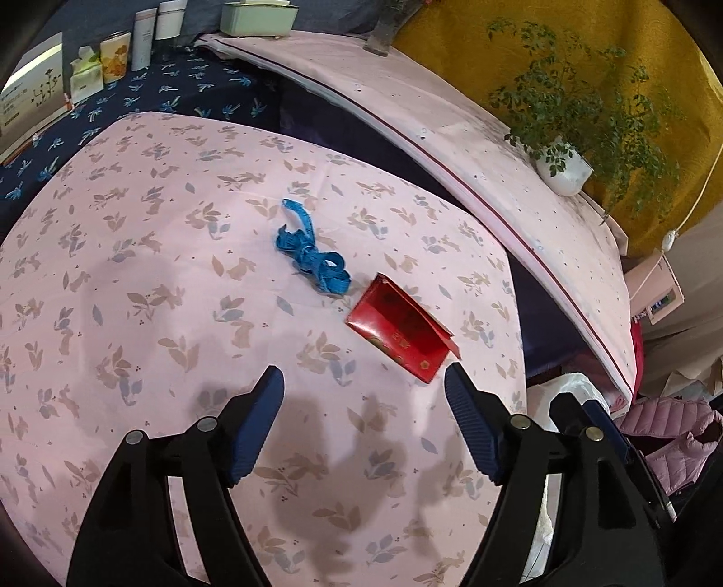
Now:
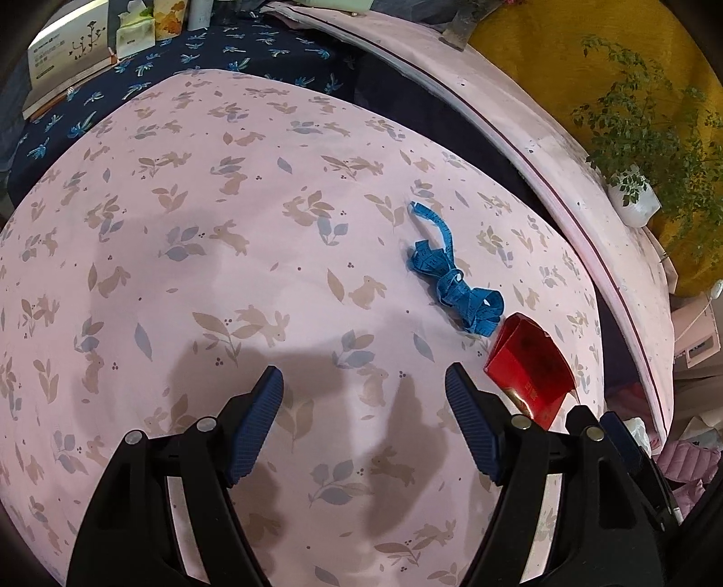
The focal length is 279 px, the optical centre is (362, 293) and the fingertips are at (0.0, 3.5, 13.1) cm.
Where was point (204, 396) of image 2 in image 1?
[132, 345]
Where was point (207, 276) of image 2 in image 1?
[137, 269]
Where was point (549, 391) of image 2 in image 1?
[425, 342]
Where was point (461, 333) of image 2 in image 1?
[321, 293]
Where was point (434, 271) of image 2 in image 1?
[293, 247]
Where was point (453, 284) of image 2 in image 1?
[304, 254]
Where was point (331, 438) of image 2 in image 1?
[211, 371]
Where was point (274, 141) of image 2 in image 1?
[185, 170]
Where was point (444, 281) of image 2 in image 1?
[299, 253]
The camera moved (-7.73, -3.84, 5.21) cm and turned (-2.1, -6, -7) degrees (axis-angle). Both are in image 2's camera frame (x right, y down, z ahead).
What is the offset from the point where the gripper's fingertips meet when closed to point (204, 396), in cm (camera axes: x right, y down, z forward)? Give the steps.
Same point in image 1: (132, 345)
Lens distortion: too large to triangulate
Estimated depth ≈ 11.5 cm
Right of the camera ≈ -7.9 cm
Down from the camera ≈ 5.1 cm
Offset = (right, down, depth) - fingertips = (-7.9, 5.1, 11.5) - (0.0, 3.5, 13.1) = (-7.9, 1.6, -1.6) cm
Between the fingers? no
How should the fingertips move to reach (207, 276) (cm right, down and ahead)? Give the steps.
Same point in image 1: (137, 269)
Lens distortion: too large to triangulate
Estimated depth ≈ 14.0 cm
Right of the camera ≈ -8.8 cm
Down from the camera ≈ -1.0 cm
Offset = (right, down, depth) - fingertips = (-8.8, -1.0, 14.0) - (0.0, 3.5, 13.1) = (-8.8, -4.5, 0.9) cm
Between the fingers? no
